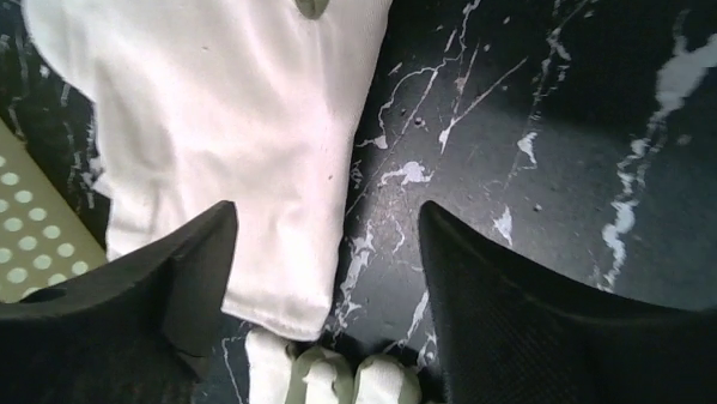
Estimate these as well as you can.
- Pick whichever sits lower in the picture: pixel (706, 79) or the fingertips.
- the fingertips
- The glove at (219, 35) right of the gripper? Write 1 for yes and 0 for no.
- 0
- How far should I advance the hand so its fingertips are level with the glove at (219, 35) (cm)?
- about 7.6 cm
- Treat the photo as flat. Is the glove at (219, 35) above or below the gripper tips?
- above
